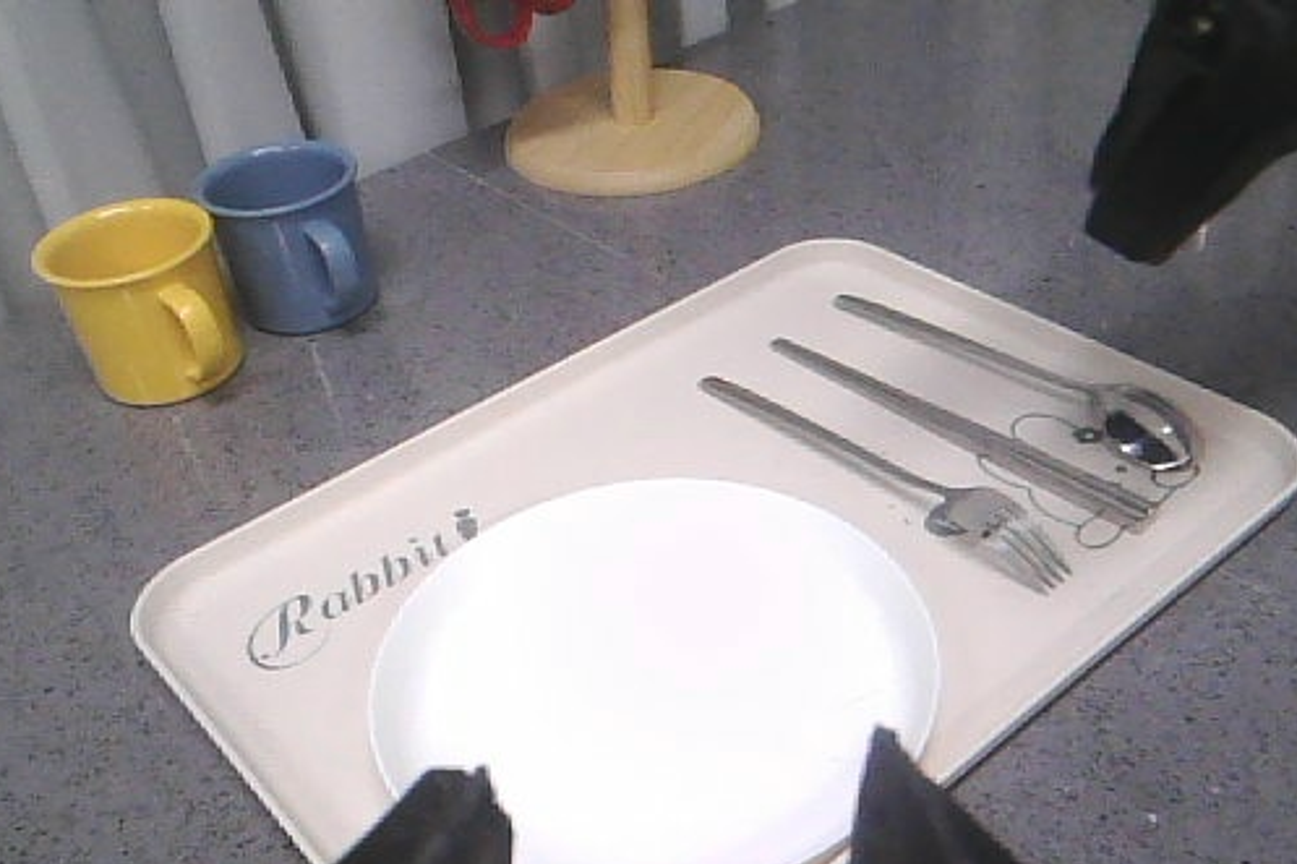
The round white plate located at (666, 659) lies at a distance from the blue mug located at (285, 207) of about 0.291 metres.
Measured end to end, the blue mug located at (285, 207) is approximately 0.091 metres.
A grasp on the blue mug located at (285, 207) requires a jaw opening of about 0.063 metres.
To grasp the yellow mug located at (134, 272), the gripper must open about 0.066 metres.
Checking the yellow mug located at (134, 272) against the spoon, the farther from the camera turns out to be the yellow mug.
